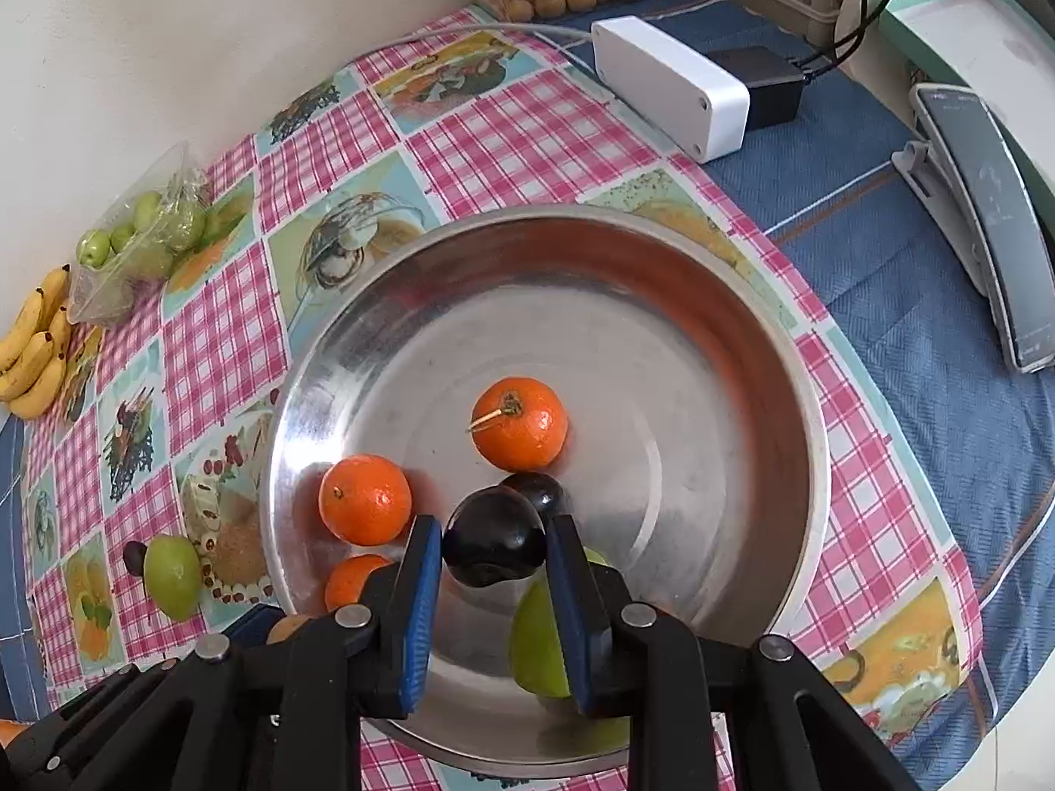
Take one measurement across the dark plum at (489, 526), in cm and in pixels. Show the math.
Physical size ≈ 2.6 cm
Edge pixels: (482, 489), (501, 582)
Apparent size = √((501 − 482)² + (582 − 489)²) = 95 px
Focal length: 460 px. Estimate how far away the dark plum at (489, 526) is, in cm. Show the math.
Depth = focal length × physical size ÷ apparent size = 460 × 2.6 ÷ 95 = 12.6 cm
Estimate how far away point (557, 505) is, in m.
0.166
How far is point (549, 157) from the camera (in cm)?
23.7
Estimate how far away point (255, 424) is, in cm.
24.6
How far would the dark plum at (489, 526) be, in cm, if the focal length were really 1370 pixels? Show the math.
Depth = focal length × physical size ÷ apparent size = 1370 × 2.6 ÷ 95 = 37.5 cm
